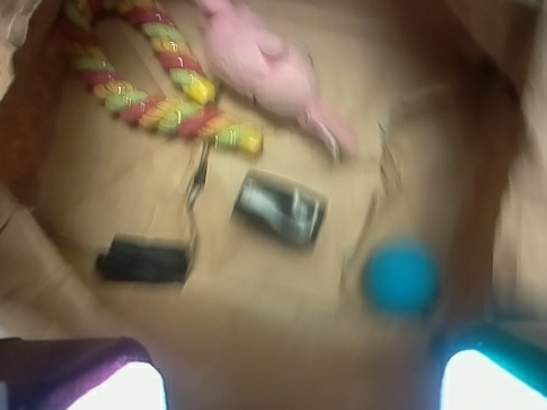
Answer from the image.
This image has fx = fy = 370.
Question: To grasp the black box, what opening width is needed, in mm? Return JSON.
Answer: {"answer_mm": 24}

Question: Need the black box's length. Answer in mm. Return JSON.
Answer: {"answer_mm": 54}

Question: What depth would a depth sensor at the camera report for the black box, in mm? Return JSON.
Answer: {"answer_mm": 219}

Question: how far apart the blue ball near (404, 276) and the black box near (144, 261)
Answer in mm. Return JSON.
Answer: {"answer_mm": 147}

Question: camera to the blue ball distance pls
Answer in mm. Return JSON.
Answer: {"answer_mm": 188}

